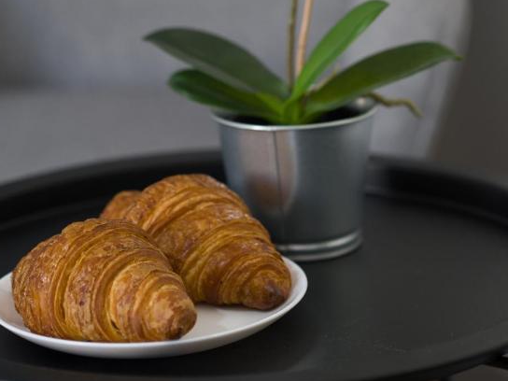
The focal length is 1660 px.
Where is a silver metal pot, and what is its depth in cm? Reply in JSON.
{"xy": [303, 179], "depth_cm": 118.6}
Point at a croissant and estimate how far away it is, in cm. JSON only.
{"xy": [208, 241], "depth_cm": 105.9}
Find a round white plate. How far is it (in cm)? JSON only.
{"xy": [191, 342], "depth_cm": 99.9}
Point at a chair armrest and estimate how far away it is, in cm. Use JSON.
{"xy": [414, 17], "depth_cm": 173.0}
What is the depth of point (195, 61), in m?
1.269
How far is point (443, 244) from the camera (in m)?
1.223
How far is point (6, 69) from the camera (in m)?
2.105
